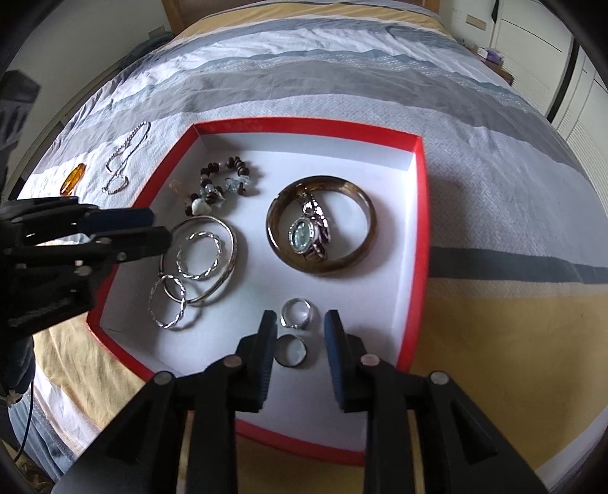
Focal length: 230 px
Which one is more distant from the lens: point 383,152 or point 442,94?
point 442,94
Which one is more distant from the lens: point 298,179 or point 161,253?
point 298,179
Which one is more distant from the lens: point 168,261 or point 318,368?
point 168,261
